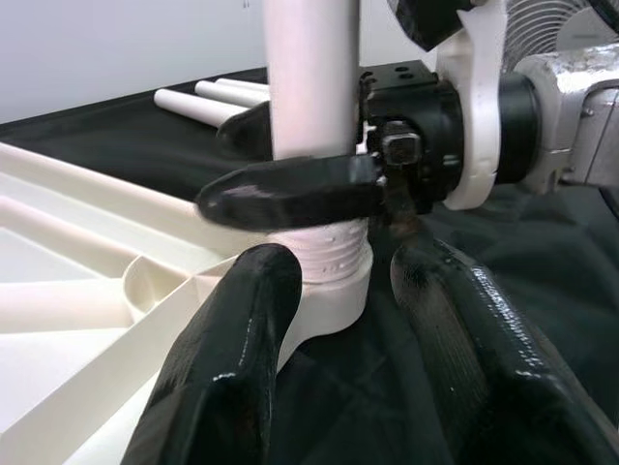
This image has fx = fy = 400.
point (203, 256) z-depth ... 24.8 centimeters.
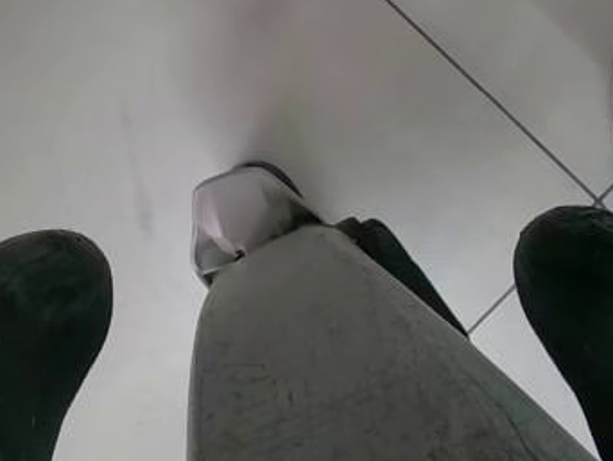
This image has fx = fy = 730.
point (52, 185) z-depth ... 60.8 centimeters.
